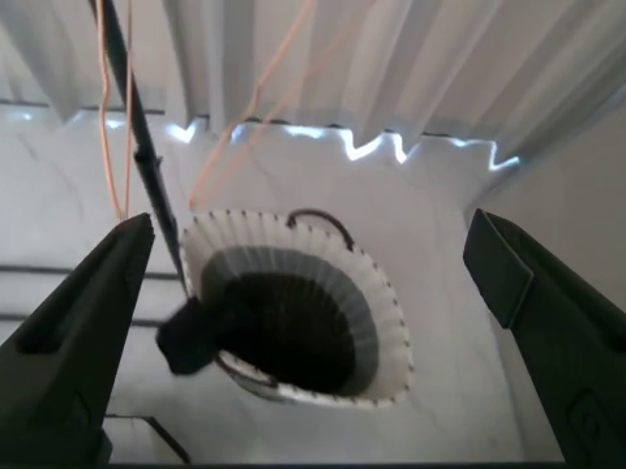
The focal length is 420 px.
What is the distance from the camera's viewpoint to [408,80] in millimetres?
1332

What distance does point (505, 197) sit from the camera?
1.377 m

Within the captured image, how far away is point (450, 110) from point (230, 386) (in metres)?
1.163

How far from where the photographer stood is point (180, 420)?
108.8 cm

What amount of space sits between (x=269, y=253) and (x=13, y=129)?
1.049 meters

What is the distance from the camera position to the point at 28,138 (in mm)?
1348

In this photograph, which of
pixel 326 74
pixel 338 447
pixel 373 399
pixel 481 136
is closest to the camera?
pixel 373 399

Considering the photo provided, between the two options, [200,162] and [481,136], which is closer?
[200,162]

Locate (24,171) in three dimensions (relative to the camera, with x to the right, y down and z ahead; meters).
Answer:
(-0.945, -0.207, 1.300)

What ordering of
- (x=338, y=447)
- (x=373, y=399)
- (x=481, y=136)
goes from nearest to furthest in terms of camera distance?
(x=373, y=399)
(x=338, y=447)
(x=481, y=136)

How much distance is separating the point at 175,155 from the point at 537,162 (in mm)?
1132

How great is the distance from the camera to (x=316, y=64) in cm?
127.1

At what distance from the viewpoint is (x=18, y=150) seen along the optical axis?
132.7cm

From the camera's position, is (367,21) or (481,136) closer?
(367,21)

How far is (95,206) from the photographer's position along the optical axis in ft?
4.250

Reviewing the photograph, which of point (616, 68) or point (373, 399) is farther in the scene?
point (616, 68)

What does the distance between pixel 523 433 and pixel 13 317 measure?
1.463 m

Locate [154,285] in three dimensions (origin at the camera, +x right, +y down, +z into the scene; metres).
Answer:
(-0.472, 0.153, 1.220)

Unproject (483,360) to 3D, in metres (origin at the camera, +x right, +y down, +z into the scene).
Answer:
(0.505, 0.377, 1.305)

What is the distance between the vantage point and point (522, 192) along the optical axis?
51.54 inches

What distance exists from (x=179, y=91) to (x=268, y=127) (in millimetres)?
342

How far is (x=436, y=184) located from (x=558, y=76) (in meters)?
0.486

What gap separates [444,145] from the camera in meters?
1.638
